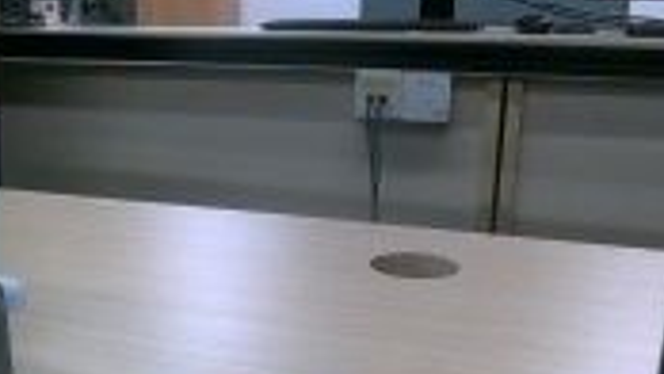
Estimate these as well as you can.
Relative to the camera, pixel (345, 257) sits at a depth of 47.6 centimetres.
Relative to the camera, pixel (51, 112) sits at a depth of 169.6 centimetres.
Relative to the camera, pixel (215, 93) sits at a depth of 158.8 centimetres.
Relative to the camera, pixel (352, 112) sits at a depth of 152.5 centimetres.
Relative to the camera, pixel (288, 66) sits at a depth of 143.6 centimetres.
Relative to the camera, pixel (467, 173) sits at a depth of 150.5 centimetres.
